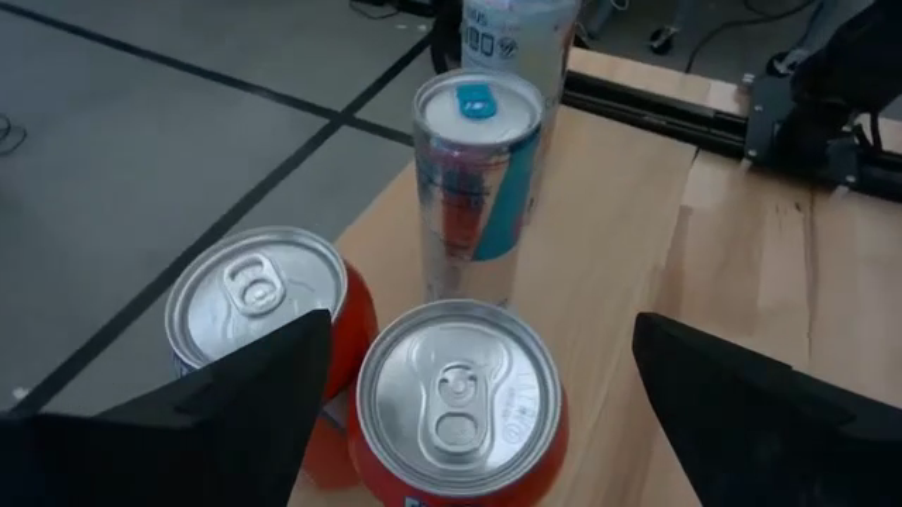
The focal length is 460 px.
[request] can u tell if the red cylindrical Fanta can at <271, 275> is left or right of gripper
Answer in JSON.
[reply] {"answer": "left"}
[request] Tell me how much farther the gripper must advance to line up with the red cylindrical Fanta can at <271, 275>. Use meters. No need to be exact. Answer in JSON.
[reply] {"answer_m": 0.04}
